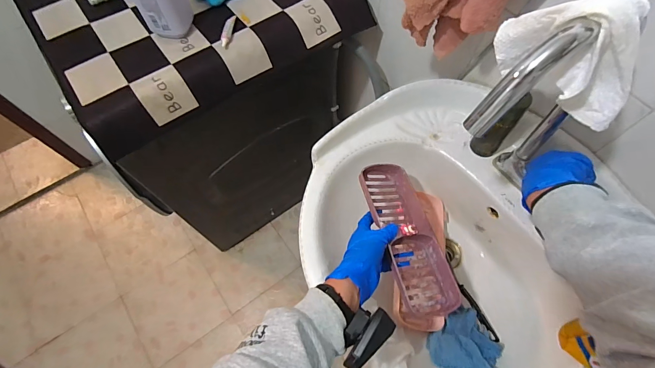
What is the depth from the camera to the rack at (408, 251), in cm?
52.3
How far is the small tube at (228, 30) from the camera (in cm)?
61.4
